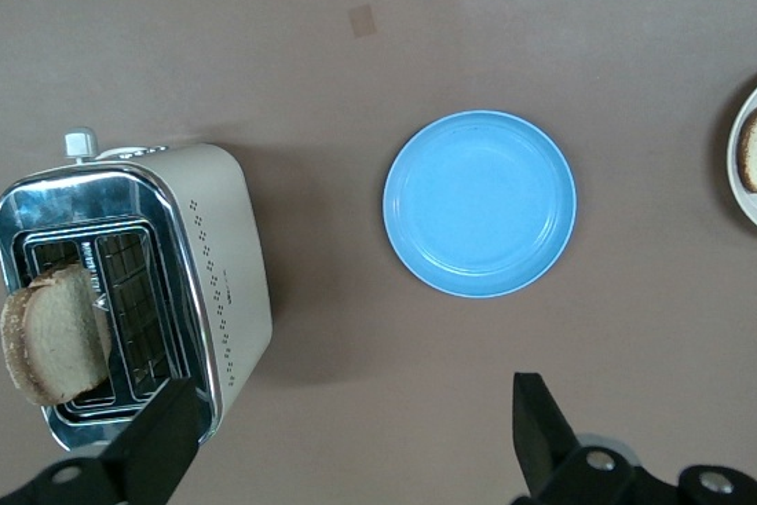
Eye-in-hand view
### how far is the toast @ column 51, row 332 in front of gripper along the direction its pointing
22.7 cm

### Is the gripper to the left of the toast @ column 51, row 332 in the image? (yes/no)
no

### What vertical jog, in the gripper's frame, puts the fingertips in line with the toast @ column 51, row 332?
7.0 cm down

